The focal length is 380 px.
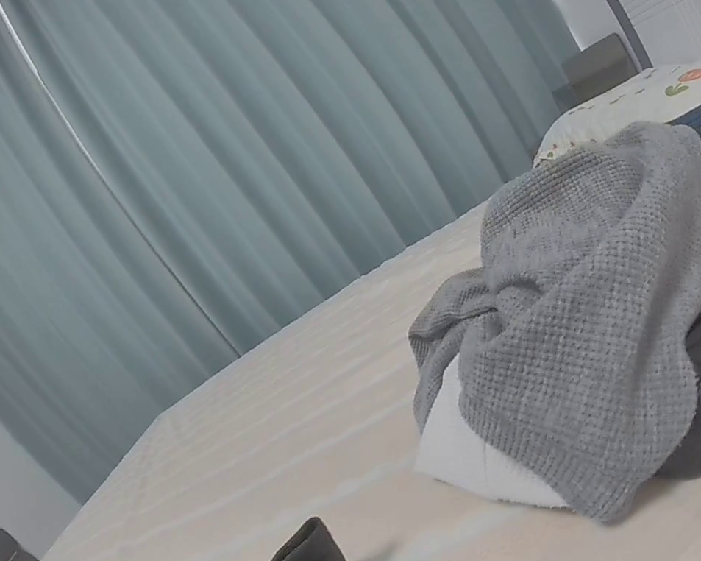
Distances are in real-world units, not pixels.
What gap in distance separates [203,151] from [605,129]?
1262 mm

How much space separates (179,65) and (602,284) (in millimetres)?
1615

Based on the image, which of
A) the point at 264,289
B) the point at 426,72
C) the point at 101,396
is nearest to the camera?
the point at 426,72

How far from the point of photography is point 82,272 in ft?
5.07

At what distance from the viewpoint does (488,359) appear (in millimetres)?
132

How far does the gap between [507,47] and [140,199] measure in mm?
1453

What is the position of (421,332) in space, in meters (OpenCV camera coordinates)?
(0.057, 0.040, 0.300)

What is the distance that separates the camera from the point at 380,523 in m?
0.19

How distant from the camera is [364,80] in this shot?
1.30 metres

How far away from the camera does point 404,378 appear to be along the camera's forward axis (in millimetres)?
355

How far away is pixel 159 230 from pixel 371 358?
1310mm

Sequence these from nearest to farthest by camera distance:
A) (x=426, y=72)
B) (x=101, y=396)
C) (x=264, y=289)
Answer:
(x=426, y=72), (x=264, y=289), (x=101, y=396)

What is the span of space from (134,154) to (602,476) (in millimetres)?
1704

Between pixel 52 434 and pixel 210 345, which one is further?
pixel 52 434

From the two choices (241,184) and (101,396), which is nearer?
(241,184)

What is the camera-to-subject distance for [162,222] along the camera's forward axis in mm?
1464

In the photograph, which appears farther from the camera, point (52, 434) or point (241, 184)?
point (52, 434)

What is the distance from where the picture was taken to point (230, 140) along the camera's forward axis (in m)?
1.37

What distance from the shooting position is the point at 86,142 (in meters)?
1.41

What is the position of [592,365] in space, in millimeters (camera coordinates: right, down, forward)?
(80, 25, 110)

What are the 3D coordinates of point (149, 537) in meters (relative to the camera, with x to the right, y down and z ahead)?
(-0.262, 0.301, 0.374)

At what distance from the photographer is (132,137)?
1.40 metres

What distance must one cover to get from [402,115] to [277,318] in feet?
2.81
